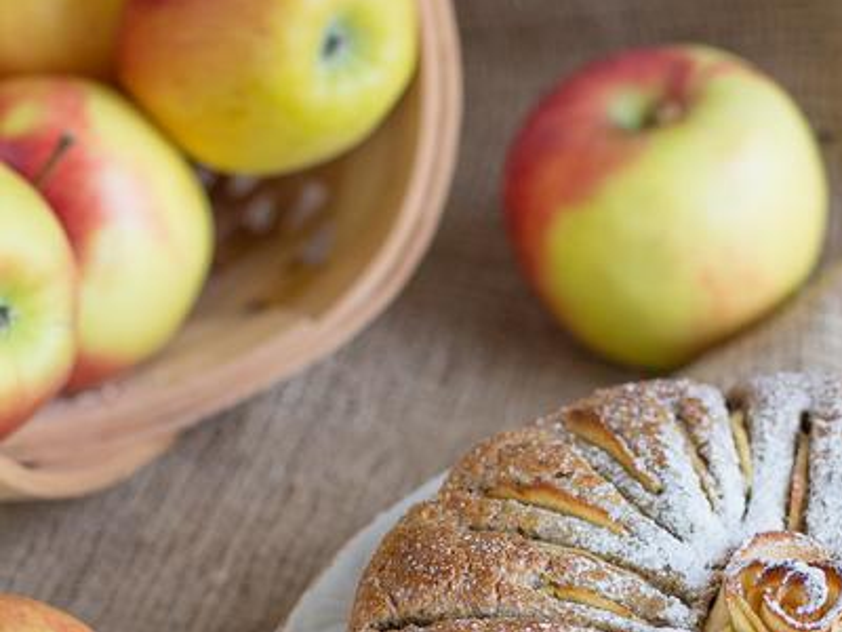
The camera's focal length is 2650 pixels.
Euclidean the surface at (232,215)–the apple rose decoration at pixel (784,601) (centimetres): 27.2
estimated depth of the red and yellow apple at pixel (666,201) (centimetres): 68.1
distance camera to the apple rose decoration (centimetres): 52.1
